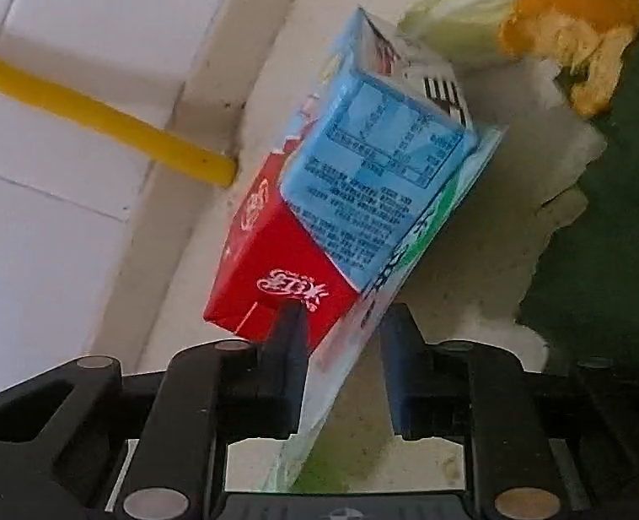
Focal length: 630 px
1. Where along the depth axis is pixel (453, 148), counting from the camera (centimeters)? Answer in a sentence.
The camera is separated from pixel (453, 148) by 14.0 cm.
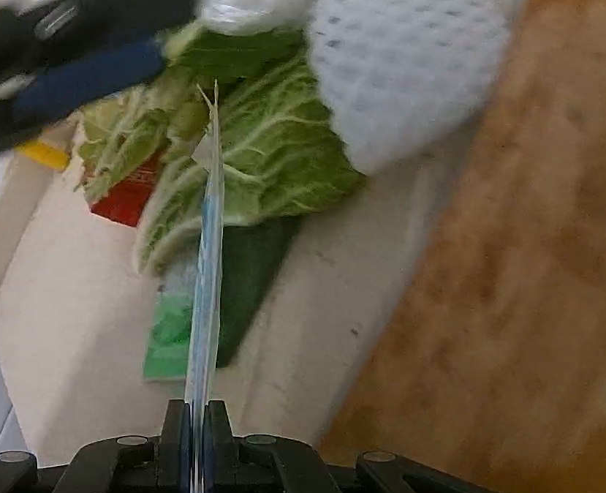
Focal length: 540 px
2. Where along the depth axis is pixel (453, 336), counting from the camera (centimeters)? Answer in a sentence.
The camera is separated from pixel (453, 336) by 14.5 cm.
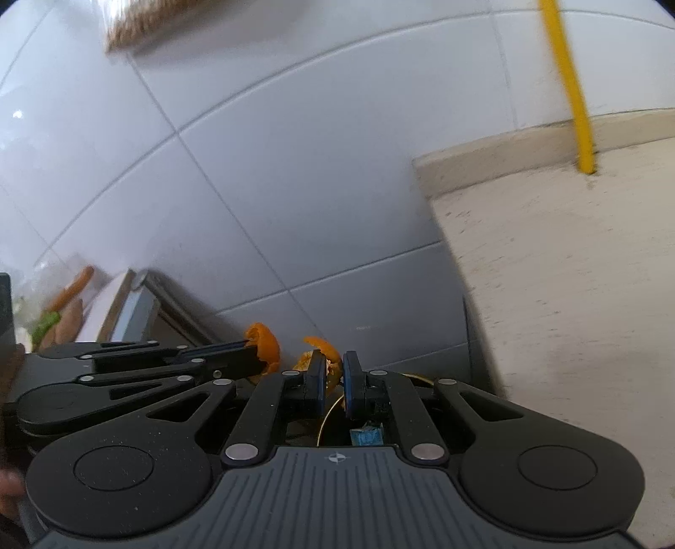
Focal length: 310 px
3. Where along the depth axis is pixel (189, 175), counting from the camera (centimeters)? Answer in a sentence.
The camera is separated from pixel (189, 175) by 29.8 cm.
